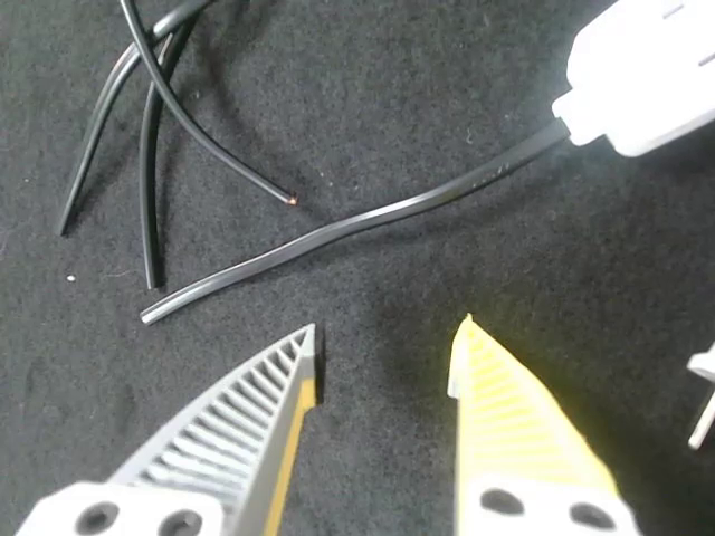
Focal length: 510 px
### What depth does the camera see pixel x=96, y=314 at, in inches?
About 6.8 in

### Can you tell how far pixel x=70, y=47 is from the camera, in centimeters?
About 18.4 cm

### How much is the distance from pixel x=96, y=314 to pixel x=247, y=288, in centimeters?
About 5.8 cm

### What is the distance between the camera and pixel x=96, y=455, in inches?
About 6.7 in

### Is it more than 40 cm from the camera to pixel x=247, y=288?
No

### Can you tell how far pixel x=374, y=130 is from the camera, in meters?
About 0.143 m

